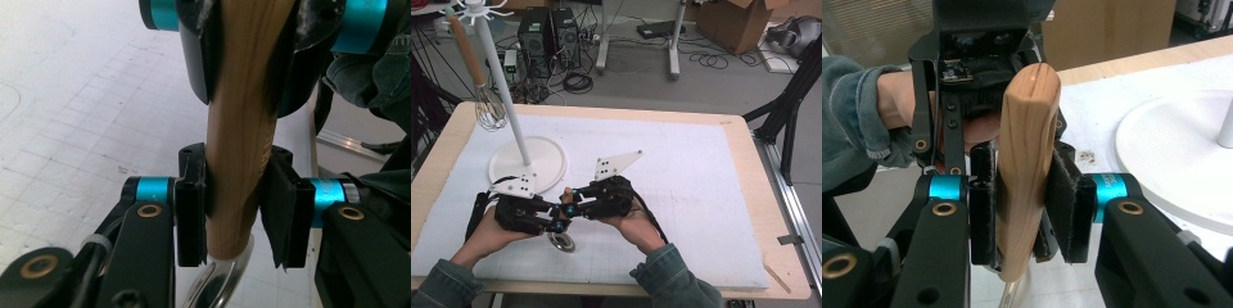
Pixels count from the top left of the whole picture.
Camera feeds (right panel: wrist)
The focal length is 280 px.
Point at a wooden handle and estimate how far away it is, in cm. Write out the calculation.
Pixel: (1026, 160)
Opposite edges: (998, 169), (1046, 174)
Apparent span = sqrt((1046 - 998)^2 + (174 - 169)^2) = 48 px
Actual span: about 1.5 cm
Depth = focal length * actual span / apparent span = 280 * 1.5 / 48 = 8.8 cm
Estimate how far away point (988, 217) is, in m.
0.08
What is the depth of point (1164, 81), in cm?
40.8
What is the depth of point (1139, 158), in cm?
29.0
